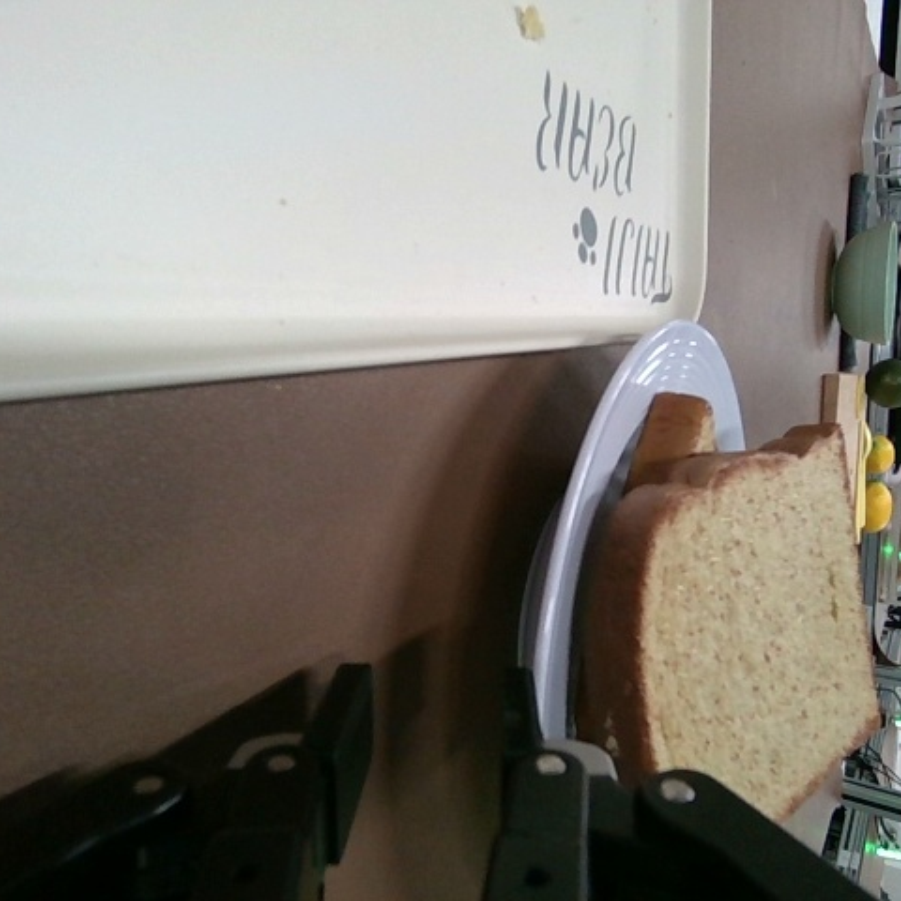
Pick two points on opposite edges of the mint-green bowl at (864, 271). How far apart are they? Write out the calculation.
Actual size ≈ 11.9 cm
Edges: (860, 339), (867, 229)
Apparent size = √((867 − 860)² + (339 − 229)²) = 110 px
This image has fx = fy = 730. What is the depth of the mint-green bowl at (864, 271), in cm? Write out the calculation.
Distance = focal length × actual size ÷ apparent size = 730 × 11.9 ÷ 110 = 79.0 cm
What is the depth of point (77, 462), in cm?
10.9
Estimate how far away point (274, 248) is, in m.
0.14
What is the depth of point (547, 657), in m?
0.17
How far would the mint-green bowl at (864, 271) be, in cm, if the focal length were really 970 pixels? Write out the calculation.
Distance = focal length × actual size ÷ apparent size = 970 × 11.9 ÷ 110 = 104.9 cm
